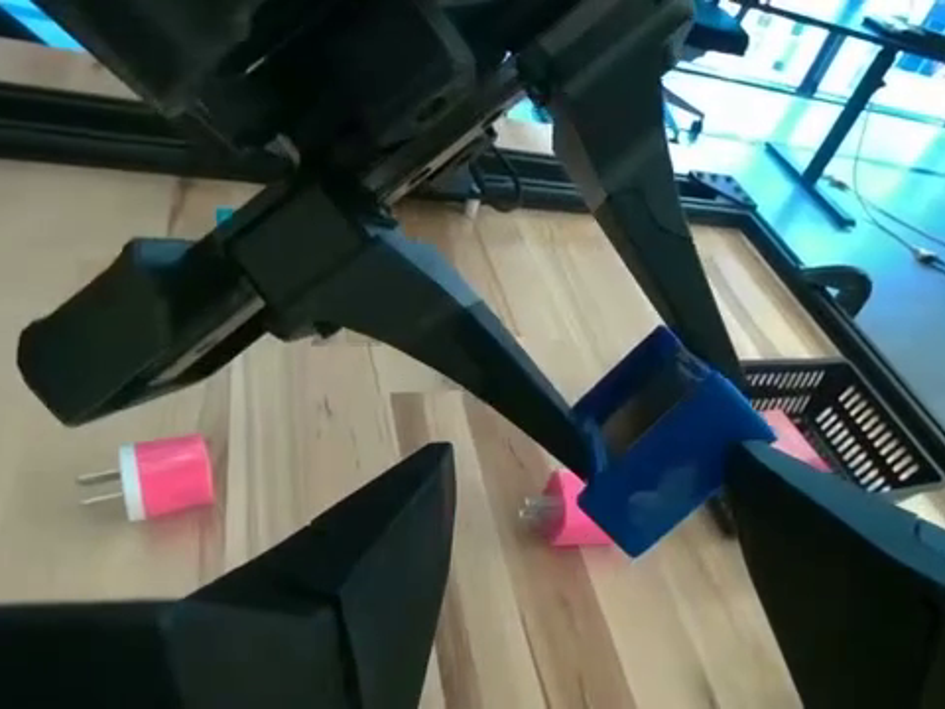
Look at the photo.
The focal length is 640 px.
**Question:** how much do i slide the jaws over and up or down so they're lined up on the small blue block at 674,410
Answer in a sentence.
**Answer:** You point straight at the small blue block at 674,410 after moving 0.012 metres to the right and 0.008 metres up.

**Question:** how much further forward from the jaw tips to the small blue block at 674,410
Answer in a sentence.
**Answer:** For the fingertips to be even with the small blue block at 674,410, the arm must advance 0.006 metres.

